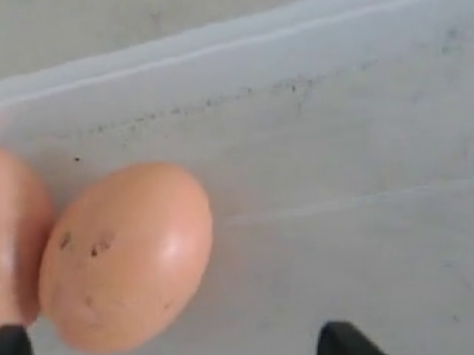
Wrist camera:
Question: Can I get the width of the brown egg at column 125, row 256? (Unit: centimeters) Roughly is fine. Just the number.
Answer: 5

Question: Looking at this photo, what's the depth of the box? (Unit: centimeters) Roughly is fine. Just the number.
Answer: 20

